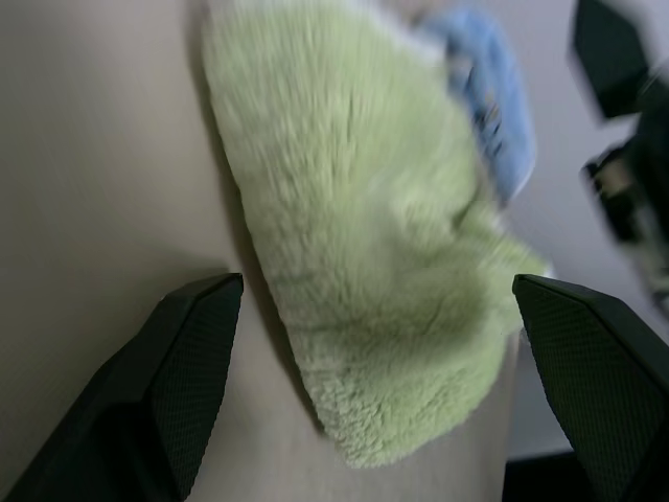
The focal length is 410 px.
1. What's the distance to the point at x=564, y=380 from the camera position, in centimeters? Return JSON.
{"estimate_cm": 8.1}
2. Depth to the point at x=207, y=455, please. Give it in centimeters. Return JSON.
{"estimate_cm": 8.3}
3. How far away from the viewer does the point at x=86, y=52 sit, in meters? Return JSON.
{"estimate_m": 0.079}
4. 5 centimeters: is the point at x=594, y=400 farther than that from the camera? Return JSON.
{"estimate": true}
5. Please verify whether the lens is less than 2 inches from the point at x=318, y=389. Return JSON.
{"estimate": false}
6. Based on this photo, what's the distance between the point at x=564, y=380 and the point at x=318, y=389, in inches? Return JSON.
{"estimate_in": 2.2}
